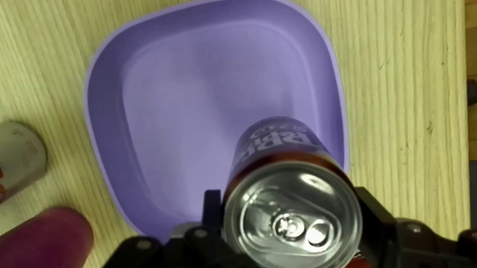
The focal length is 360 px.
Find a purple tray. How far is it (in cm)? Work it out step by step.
Location: (219, 63)
Edges: (95, 152), (334, 58)
Size in pixels = √((334 − 95)² + (152 − 58)²) = 257 px
True size ≈ 18.4 cm
Depth = focal length × true size ÷ size in pixels = 360 × 18.4 ÷ 257 = 25.8 cm
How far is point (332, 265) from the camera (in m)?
0.139
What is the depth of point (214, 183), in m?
0.308
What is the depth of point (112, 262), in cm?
10.8
